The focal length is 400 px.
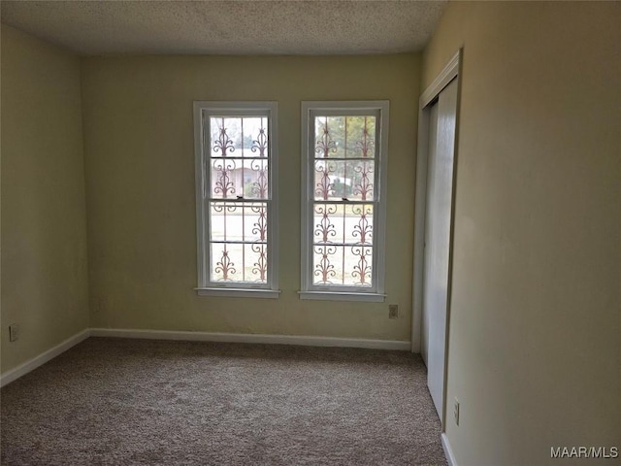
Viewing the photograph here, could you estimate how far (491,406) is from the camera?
150 centimetres

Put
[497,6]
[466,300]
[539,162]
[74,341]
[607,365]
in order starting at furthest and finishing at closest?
[74,341], [466,300], [497,6], [539,162], [607,365]

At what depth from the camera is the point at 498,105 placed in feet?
4.90

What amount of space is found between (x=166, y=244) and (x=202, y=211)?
1.50 ft

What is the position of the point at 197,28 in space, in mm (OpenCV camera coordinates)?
(-794, -1434, 2814)

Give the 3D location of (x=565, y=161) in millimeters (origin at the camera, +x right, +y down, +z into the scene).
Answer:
(637, -178, 1002)

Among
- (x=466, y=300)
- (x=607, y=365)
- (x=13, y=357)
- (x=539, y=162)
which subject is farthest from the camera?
(x=13, y=357)

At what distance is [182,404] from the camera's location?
8.62 feet

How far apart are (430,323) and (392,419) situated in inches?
27.5

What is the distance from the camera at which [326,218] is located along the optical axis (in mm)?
3543

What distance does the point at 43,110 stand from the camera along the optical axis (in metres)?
3.14

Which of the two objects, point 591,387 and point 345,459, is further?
point 345,459

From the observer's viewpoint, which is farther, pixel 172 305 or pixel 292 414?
pixel 172 305

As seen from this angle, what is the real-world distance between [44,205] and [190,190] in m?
1.13

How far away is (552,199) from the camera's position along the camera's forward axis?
1062 mm

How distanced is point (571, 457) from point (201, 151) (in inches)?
128

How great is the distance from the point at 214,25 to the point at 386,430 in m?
2.84

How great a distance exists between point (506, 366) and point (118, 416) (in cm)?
227

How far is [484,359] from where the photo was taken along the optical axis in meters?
1.58

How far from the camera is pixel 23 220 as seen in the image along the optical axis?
299cm

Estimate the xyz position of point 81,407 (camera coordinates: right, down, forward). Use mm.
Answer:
(-1476, 1120, 2578)

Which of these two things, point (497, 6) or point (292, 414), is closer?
point (497, 6)

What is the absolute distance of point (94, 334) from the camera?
12.4ft
